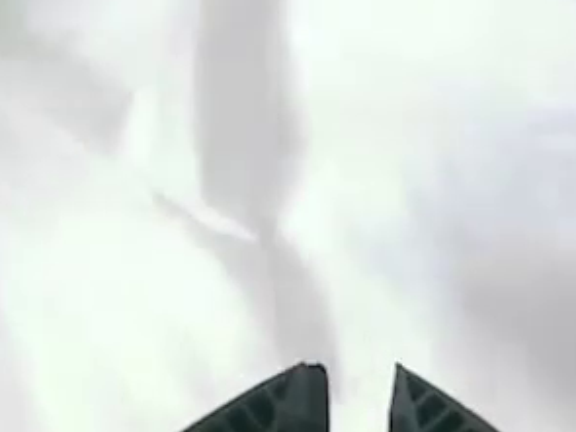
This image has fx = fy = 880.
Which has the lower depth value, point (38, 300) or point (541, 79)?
Point (541, 79).
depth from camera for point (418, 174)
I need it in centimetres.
16.5 cm.
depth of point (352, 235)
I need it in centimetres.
17.0 cm.
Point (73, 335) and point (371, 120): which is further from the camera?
Point (73, 335).
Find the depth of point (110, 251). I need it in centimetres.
17.9 cm.
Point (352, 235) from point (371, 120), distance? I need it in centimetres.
2.3 cm.
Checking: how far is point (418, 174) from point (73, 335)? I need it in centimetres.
7.9 cm.
